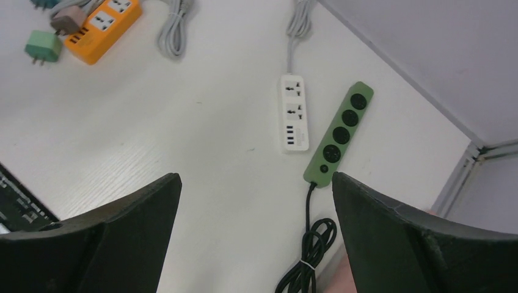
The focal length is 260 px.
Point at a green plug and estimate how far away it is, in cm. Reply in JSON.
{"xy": [44, 46], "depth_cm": 45.9}
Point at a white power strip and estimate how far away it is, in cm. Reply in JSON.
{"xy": [294, 133], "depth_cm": 50.5}
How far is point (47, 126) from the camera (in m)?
0.455
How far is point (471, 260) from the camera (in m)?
0.053
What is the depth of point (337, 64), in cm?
59.7
